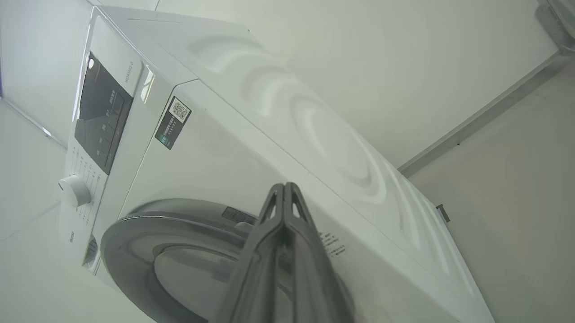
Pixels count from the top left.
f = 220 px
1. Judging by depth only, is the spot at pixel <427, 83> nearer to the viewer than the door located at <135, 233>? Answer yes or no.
no
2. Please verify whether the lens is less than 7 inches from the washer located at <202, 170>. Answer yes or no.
no
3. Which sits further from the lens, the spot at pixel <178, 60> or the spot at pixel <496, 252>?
the spot at pixel <496, 252>
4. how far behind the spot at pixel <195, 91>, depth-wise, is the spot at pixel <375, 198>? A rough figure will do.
6 inches
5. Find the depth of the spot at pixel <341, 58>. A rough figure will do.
29 inches
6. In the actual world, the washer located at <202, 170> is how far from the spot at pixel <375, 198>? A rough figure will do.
12 inches
